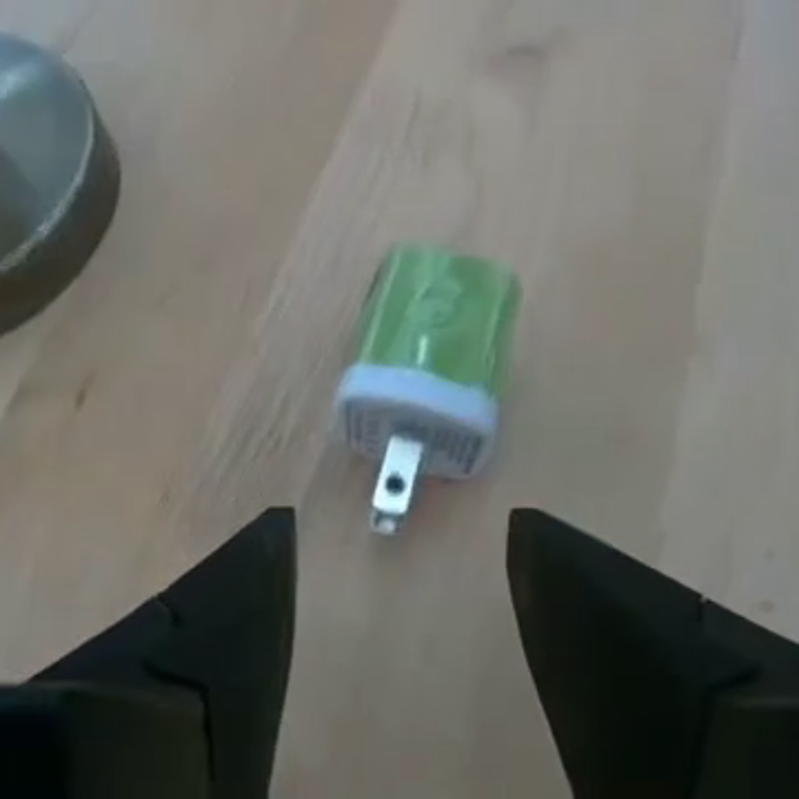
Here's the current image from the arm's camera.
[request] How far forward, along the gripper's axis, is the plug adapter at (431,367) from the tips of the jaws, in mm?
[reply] 22 millimetres from the fingertips.
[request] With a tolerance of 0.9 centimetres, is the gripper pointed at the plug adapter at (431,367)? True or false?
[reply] false
